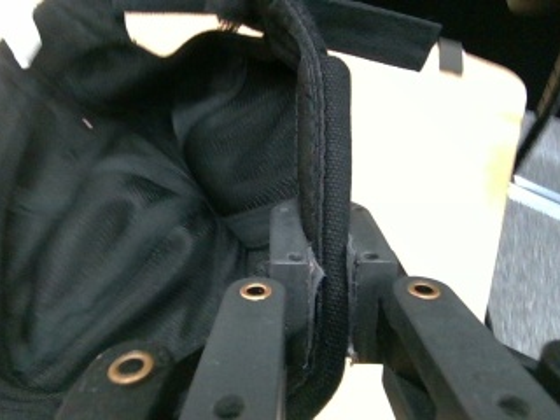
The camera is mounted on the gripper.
### Hey, which is nearer the camera, pixel <366, 345> or pixel <90, 270>? Reply in plain English.
The nearer one is pixel <366, 345>.

### Hey, which is nearer the camera, pixel <475, 258> or pixel <482, 140>? Reply in plain English.
The nearer one is pixel <475, 258>.

### Hey, which is nearer the camera, pixel <440, 294> or pixel <408, 111>? Reply in plain English.
The nearer one is pixel <440, 294>.

### Give me the depth of pixel <462, 111>. (Unit: cm) Reply in plain English.
It's roughly 28.2 cm from the lens.

### In three-dimensional space, how far apart are pixel <462, 111> and pixel <482, 140> in cm? Reply in plain English.
Close to 3.0 cm.

### Measure pixel <366, 345> to pixel <440, 294>, straight line. (Unit: cm) Reply in plain English.
roughly 2.1 cm

